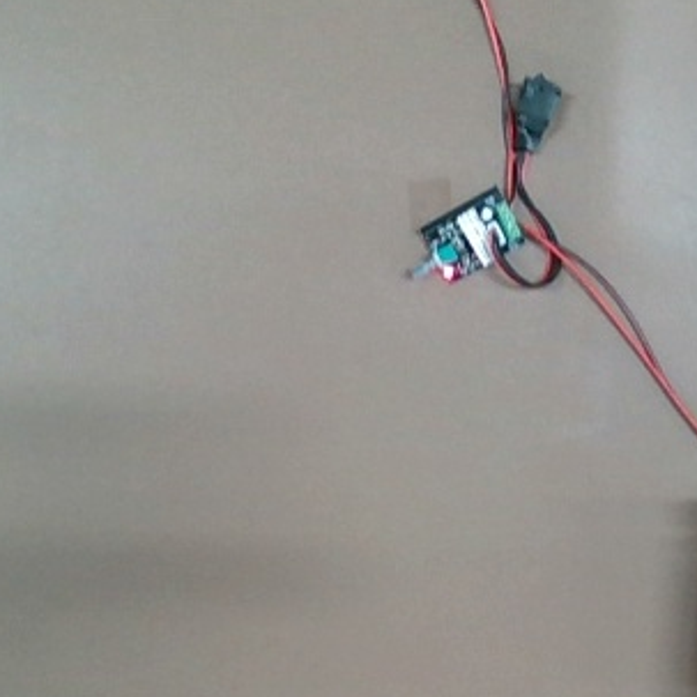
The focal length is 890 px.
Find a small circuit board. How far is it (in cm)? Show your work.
Pixel: (477, 231)
Endpoints: (421, 265), (512, 214)
Size in pixels = √((512 - 421)² + (265 - 214)²) = 104 px
Physical size ≈ 5.7 cm
Distance from the camera = focal length · physical size / size in pixels = 890 · 5.7 / 104 = 48.8 cm
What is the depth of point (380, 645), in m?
0.54
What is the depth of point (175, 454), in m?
0.52
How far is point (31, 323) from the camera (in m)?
0.51
